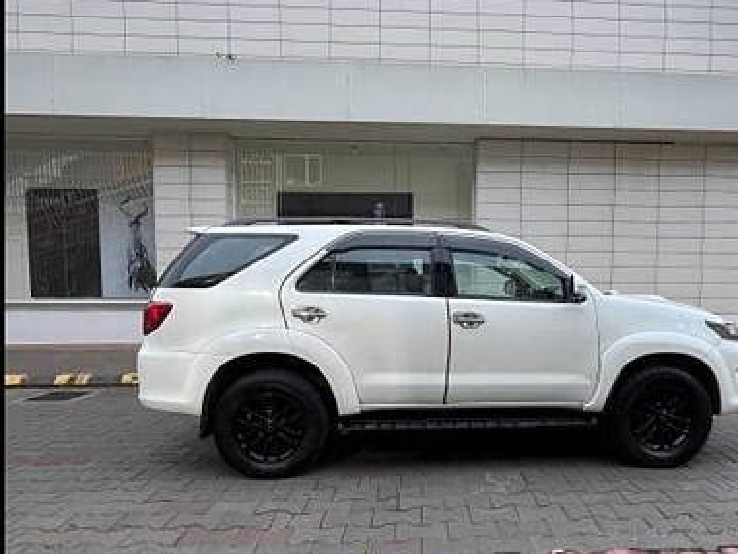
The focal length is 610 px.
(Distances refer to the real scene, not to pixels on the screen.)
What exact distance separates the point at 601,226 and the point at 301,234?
7.55 m

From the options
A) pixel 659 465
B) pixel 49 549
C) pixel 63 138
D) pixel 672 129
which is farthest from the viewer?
pixel 63 138

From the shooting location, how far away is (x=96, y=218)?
11.9m

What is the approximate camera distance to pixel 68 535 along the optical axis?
374 cm

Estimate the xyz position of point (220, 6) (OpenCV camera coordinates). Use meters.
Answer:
(-2.48, -4.55, 11.02)

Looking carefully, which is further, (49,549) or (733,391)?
(733,391)

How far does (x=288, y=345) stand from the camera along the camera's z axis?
460cm

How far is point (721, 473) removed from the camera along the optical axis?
14.5 feet

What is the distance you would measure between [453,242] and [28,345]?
981cm

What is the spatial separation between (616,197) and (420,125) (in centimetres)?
381

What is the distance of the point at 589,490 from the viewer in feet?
13.3

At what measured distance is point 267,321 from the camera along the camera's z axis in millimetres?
4668

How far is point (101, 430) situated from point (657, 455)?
5.33m

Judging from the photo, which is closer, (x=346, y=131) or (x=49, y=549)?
(x=49, y=549)

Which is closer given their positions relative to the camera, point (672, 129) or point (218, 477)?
point (218, 477)

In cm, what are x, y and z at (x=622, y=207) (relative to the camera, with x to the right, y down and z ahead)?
(458, -126, 1075)

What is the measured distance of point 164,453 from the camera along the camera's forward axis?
5467 millimetres

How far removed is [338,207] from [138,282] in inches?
157

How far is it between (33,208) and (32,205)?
76 mm

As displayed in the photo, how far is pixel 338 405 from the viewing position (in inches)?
182

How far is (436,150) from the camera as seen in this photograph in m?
11.4

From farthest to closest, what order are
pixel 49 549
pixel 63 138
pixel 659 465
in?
pixel 63 138 → pixel 659 465 → pixel 49 549

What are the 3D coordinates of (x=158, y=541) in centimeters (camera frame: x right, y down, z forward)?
(-122, 154, 358)
